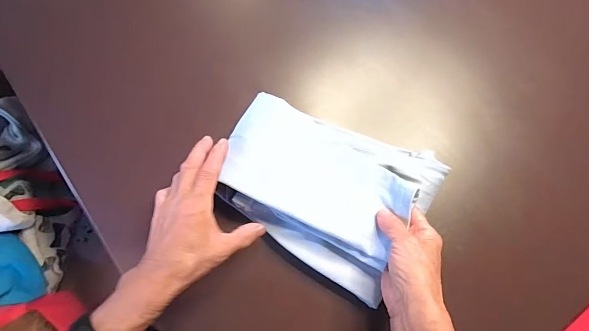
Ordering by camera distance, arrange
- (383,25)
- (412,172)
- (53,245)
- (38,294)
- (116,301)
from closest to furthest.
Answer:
(116,301) < (412,172) < (38,294) < (53,245) < (383,25)

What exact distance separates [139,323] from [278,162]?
0.652ft

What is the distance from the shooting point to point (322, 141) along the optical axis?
0.399m

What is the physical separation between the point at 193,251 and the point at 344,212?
0.159 metres

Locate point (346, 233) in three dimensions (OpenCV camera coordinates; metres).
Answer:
(0.055, 0.071, 0.376)

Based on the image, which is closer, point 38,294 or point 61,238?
point 38,294

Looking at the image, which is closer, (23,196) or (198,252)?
(198,252)

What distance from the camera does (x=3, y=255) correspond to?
20.64 inches

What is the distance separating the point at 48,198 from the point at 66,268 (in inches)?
4.92

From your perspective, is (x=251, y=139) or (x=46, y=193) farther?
(x=46, y=193)

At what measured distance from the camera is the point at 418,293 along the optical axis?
12.10 inches

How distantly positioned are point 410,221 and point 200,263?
0.210m

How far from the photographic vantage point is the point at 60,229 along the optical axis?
0.623 m

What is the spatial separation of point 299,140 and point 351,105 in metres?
0.685

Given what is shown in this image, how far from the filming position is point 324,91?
3.437 feet

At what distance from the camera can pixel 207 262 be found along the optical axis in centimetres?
33.0

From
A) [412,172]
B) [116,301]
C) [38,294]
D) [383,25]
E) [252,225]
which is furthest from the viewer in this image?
[383,25]

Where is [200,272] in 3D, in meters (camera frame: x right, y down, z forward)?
(-0.086, 0.098, 0.326)

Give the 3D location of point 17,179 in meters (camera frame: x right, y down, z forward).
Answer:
(-0.462, 0.023, 0.596)

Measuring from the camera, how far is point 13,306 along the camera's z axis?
1.707 feet

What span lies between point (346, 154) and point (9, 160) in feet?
1.950

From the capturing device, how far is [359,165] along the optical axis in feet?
1.276

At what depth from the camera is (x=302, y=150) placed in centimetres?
39.7
